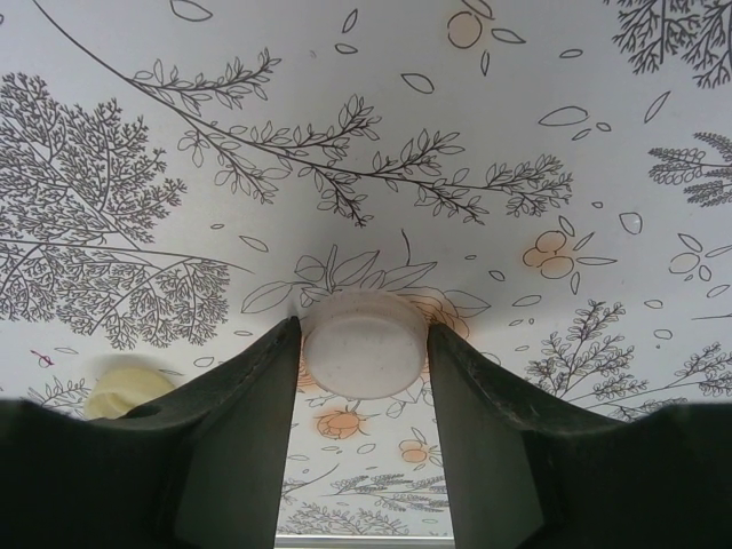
| range to the white cap at (366, 344) | 14.1cm |
| range to point (95, 368) | 16.5cm |
| range to point (493, 400) | 8.2cm |
| range to point (378, 159) | 11.4cm |
| range to point (669, 402) | 17.0cm |
| range to point (117, 317) | 14.9cm |
| measured depth of point (49, 110) | 10.9cm |
| point (285, 112) depth from viewpoint | 10.8cm |
